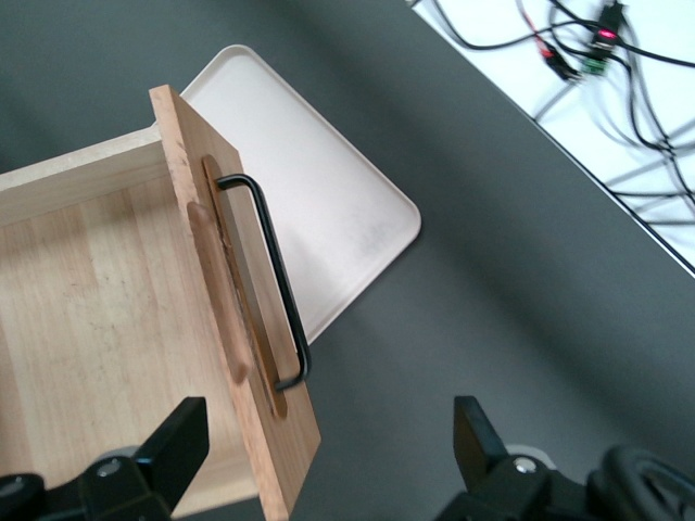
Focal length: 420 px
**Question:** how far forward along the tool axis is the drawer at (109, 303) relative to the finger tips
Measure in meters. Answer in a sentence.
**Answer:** The remaining forward travel before the fingers are even with the drawer at (109, 303) is 0.225m.

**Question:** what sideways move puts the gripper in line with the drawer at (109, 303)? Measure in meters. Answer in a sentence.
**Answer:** Seen from the wrist camera, the drawer at (109, 303) is offset from the fingertips by 0.215m left.

